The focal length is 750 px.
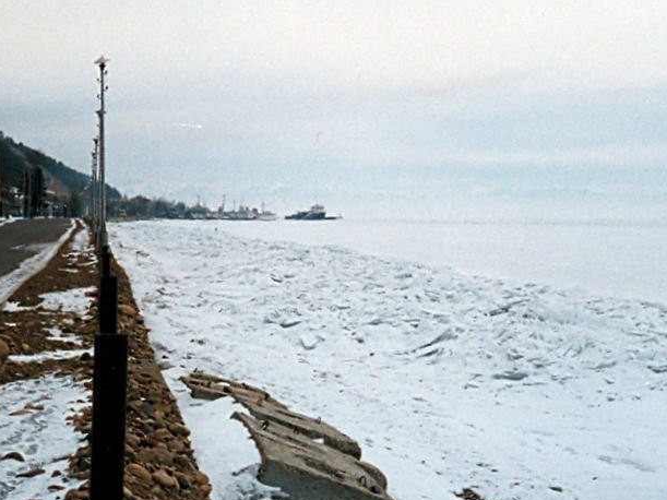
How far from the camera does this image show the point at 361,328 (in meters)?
16.3

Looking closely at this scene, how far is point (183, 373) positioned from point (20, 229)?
4153 centimetres

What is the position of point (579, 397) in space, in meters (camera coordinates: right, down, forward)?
(3.77, 2.26, 11.66)

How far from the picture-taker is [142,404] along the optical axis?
625cm

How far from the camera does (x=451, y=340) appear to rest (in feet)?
48.5

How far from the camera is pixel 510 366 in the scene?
42.9 feet

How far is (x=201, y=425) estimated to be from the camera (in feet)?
21.1

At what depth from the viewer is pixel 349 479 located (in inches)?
226

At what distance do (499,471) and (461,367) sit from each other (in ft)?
14.8

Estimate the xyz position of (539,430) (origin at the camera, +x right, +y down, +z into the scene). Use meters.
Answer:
(2.82, 2.46, 10.39)

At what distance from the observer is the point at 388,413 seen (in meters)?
10.5

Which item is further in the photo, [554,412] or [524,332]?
[524,332]

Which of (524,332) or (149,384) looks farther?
(524,332)

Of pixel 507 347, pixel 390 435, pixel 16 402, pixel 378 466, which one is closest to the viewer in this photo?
pixel 16 402

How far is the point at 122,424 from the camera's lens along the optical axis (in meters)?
3.62

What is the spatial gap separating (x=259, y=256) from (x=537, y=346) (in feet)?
62.6

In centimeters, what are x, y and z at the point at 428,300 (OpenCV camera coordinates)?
(232, 124, 1850)

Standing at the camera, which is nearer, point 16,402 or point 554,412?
point 16,402

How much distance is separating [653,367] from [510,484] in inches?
205

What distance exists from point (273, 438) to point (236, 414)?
469 millimetres

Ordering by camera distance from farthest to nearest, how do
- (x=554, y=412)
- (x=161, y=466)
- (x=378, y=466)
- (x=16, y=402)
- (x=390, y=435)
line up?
(x=554, y=412) → (x=390, y=435) → (x=378, y=466) → (x=16, y=402) → (x=161, y=466)

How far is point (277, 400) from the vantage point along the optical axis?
9645 mm

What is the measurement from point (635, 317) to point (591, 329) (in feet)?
4.04
